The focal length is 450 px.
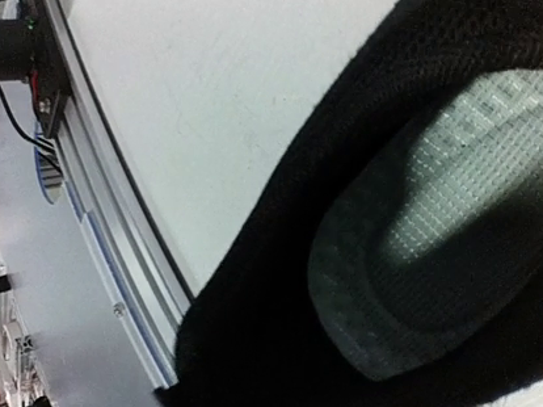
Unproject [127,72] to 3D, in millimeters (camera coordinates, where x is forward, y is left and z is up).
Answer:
(307, 104, 93)

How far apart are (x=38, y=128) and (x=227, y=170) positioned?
0.305 metres

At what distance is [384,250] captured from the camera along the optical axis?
0.379 ft

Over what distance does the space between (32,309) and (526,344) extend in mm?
673

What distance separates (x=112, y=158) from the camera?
1.074 feet

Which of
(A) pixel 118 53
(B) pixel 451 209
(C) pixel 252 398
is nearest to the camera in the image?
(C) pixel 252 398

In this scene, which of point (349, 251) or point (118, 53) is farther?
point (118, 53)

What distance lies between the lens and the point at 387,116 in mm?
81

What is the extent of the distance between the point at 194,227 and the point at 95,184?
12.5cm

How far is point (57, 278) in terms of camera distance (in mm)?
465

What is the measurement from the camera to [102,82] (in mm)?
338

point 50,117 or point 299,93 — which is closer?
point 299,93

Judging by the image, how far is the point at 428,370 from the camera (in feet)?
0.238

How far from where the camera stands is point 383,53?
0.229ft

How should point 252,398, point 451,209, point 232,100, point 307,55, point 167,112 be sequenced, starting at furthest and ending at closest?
point 167,112
point 232,100
point 307,55
point 451,209
point 252,398

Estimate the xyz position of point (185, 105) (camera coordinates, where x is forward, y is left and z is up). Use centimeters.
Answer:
(26.0, 5.1, 5.7)

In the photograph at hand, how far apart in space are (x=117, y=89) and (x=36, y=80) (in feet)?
0.456

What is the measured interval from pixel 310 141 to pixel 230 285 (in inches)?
1.29

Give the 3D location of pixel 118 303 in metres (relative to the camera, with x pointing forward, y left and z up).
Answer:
(0.330, 0.119, -0.076)

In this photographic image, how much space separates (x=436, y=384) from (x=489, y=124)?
0.059m

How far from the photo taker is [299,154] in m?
0.087

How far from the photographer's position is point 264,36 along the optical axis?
20.7 cm

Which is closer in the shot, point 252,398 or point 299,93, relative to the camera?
point 252,398
